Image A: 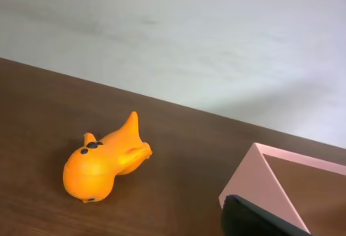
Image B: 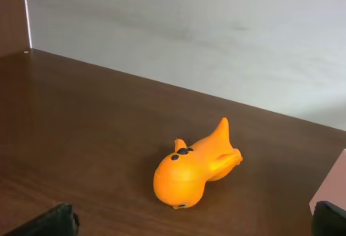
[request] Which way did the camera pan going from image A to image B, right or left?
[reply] Left
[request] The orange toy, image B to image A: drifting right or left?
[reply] Left
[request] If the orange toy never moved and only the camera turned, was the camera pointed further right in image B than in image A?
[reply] No
